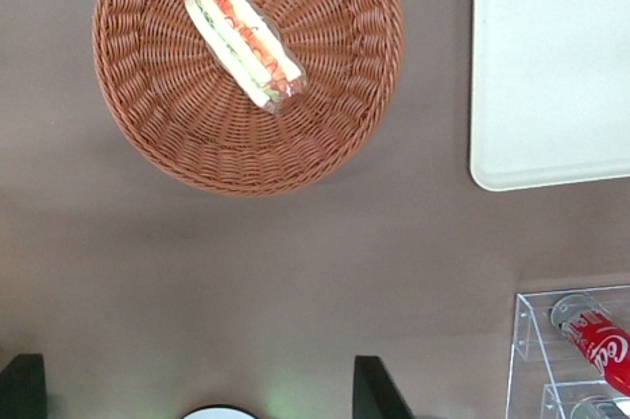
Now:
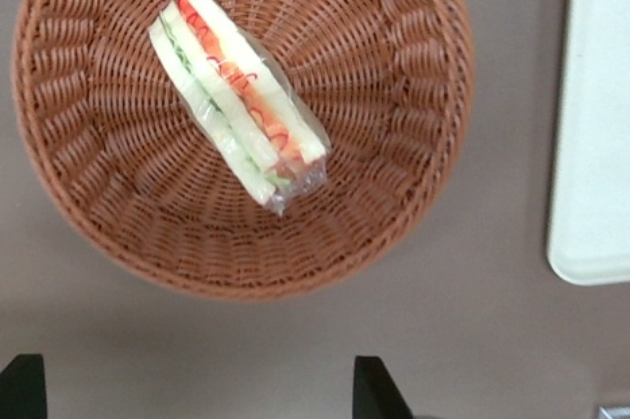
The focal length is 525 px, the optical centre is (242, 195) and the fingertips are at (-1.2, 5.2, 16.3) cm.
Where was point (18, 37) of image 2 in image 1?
[98, 5]
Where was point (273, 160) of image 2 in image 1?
[268, 79]
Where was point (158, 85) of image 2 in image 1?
[189, 41]
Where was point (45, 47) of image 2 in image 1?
[114, 13]
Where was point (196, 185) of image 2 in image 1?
[214, 114]
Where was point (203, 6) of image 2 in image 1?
out of view
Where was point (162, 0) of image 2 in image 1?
out of view
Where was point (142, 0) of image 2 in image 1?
out of view
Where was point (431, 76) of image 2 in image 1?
[376, 32]
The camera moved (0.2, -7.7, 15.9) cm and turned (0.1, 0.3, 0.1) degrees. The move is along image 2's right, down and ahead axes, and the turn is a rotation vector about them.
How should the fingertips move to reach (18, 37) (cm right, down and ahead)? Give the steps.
Same point in image 1: (98, 5)
Lens distortion: small
Corrected for the turn = (98, 5) rotated by (-0.1, -0.3, -0.1) degrees = (95, 6)
Shift in x = 95 − 18 = 77 px
Pixels from centre = 95 − 242 = -147 px
Depth = (focal length × move right − pixels from centre × move ahead) ÷ shift = (525 × 0.2 − (-147) × 15.9) ÷ 77 = (105 − (-2337.3)) ÷ 77 = 2442.3 ÷ 77 = 31.7 cm
Right of the camera ≈ -13.7 cm
Down from the camera ≈ -9.7 cm
From the fingertips = (right, down, depth) − fingertips = (-13.7, -9.7, 31.7) − (-1.2, 5.2, 16.3) = (-12.5, -14.9, 15.4) cm
Between the fingers? no
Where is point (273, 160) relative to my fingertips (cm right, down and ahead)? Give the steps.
Same point in image 1: (268, 79)
Lens distortion: small
Corrected for the turn = (268, 79) rotated by (-0.1, -0.3, -0.1) degrees = (265, 80)
Shift in y = 80 − 160 = -80 px
Pixels from centre = 80 − 195 = -115 px
Depth = (focal length × move down − pixels from centre × move ahead) ÷ shift = (525 × (-7.7) − (-115) × 15.9) ÷ (-80) = (-4042.5 − (-1828.5)) ÷ (-80) = -2214 ÷ (-80) = 27.7 cm
Right of the camera = (x − centre x) × depth ÷ focal length = (273 − 242) × 27.7 ÷ 525 = 1.6 cm
Down from the camera = (y − centre y) × depth ÷ focal length = (160 − 195) × 27.7 ÷ 525 = -1.8 cm
From the fingertips = (right, down, depth) − fingertips = (1.6, -1.8, 27.7) − (-1.2, 5.2, 16.3) = (2.8, -7.0, 11.4) cm
Between the fingers? no
